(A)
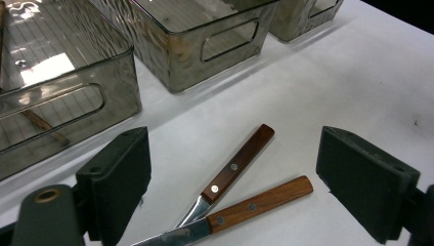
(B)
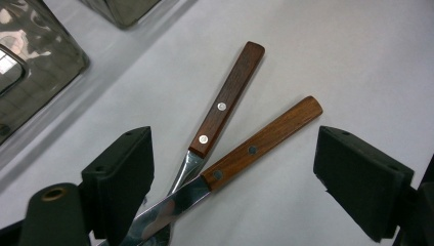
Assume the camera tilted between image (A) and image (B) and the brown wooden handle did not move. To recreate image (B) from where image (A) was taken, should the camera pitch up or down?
down
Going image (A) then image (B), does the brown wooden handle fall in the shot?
no
